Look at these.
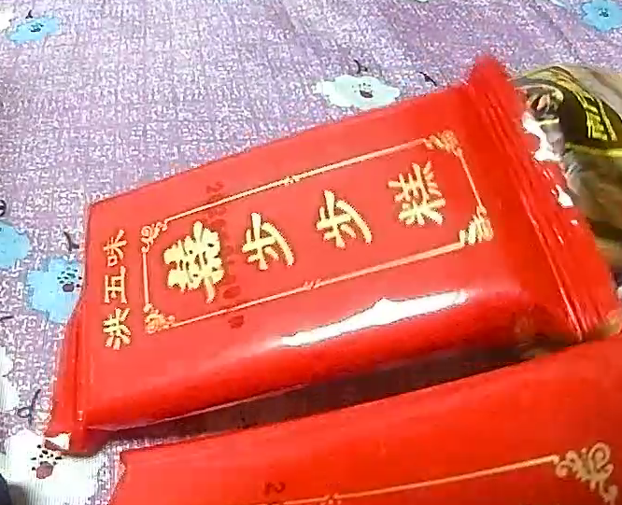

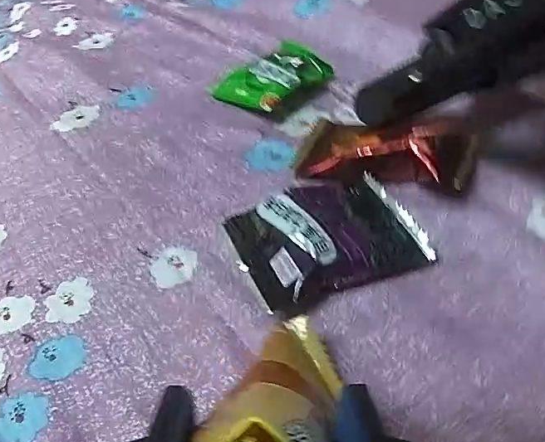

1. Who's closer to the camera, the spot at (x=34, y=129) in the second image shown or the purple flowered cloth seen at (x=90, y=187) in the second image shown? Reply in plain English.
The nearer one is the purple flowered cloth seen at (x=90, y=187) in the second image shown.
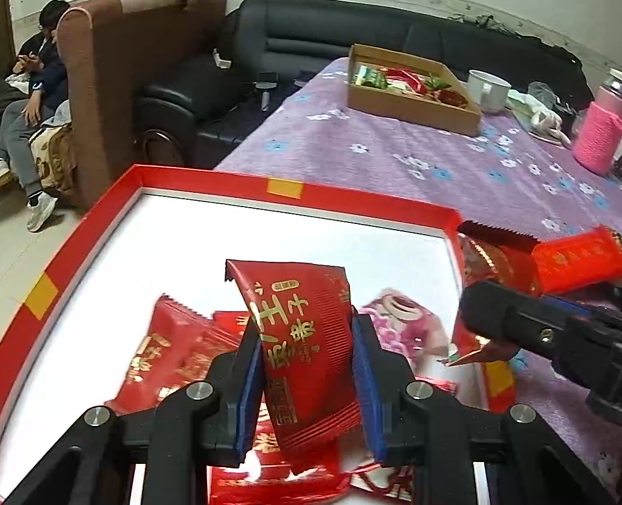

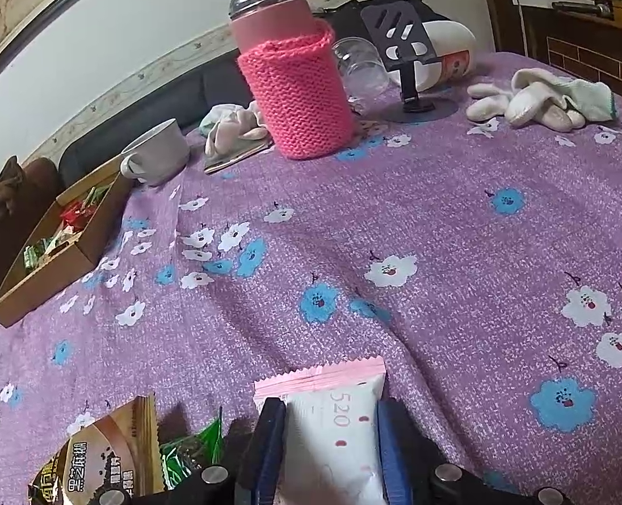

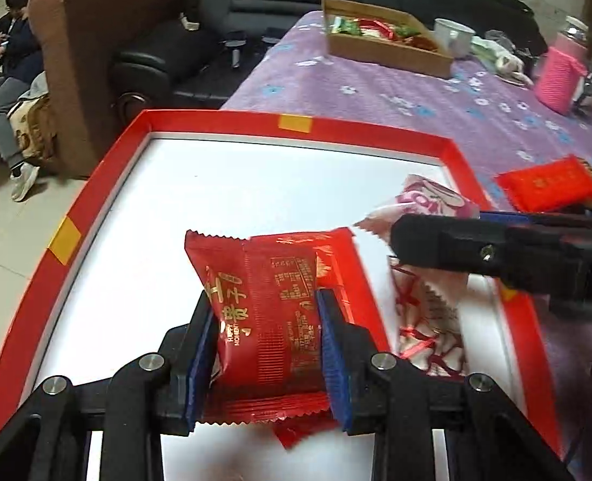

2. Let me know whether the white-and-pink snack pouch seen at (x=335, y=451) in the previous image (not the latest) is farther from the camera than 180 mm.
No.
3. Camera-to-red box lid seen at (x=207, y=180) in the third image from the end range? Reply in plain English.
It's 250 mm away.
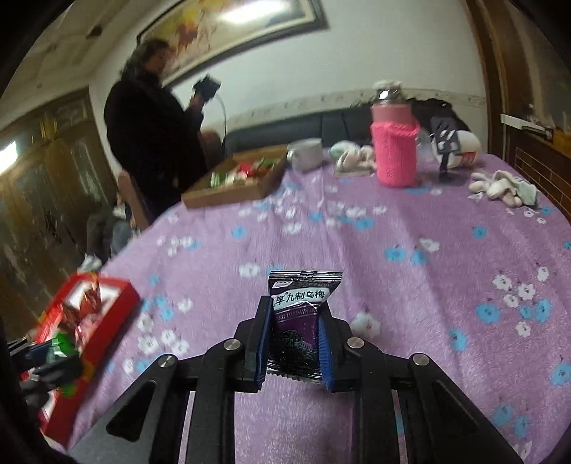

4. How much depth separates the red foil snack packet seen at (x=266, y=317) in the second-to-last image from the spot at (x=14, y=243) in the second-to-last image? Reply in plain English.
Roughly 917 mm.
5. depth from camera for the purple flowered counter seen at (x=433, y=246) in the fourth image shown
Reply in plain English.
Somewhere near 176 mm.
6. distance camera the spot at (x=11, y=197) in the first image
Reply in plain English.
The depth is 148 mm.
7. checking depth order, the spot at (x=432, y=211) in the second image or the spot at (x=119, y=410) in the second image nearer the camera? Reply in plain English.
The spot at (x=119, y=410) in the second image is closer to the camera.
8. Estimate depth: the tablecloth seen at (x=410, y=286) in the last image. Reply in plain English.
Close to 173 mm.
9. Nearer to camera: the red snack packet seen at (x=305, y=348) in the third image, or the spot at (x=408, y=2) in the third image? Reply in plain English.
The red snack packet seen at (x=305, y=348) in the third image, by the look of it.
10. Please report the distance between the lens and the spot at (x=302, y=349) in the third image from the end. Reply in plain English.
It's 148 mm away.
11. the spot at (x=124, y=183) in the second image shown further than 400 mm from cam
No.
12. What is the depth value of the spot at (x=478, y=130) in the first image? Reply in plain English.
106 mm.
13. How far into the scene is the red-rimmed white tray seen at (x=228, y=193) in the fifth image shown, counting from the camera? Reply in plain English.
Roughly 214 mm from the viewpoint.
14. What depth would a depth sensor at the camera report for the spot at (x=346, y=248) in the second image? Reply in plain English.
The camera is 168 mm from the spot at (x=346, y=248) in the second image.
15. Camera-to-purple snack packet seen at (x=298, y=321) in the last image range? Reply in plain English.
It's roughly 100 mm from the lens.
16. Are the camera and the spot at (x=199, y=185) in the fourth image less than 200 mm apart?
No.
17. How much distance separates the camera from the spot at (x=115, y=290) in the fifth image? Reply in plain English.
Close to 159 mm.
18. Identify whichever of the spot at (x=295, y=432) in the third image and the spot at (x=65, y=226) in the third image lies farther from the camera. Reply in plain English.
The spot at (x=65, y=226) in the third image is more distant.
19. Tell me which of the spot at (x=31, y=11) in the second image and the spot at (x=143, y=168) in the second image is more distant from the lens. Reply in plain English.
I'd go with the spot at (x=31, y=11) in the second image.
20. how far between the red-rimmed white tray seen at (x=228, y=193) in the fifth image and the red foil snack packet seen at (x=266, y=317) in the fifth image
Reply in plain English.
Close to 128 mm.
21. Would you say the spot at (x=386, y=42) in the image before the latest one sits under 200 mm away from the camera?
No.
